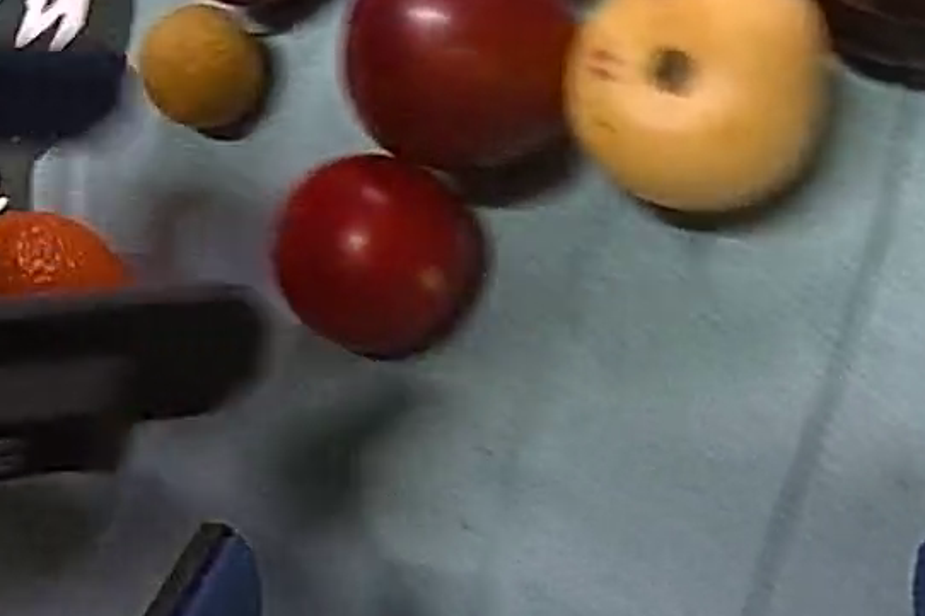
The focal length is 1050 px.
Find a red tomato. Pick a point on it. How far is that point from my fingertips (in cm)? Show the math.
Where the fingertips would meet: pixel (602, 554), depth ≈ 12.9 cm
Red tomato: pixel (376, 251), depth ≈ 15.4 cm
Ahead = object depth - fingertip depth = 15.4 - 12.9 = 2.5 cm
Right of the fingertips ≈ -3.4 cm
Down from the fingertips ≈ -3.9 cm
Straight-line distance = √(ahead² + right² + down²) = √(2.5² + (-3.4)² + (-3.9)²) = 5.7 cm
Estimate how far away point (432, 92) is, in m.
0.151
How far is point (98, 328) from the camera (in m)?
0.106
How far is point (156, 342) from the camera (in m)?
0.112
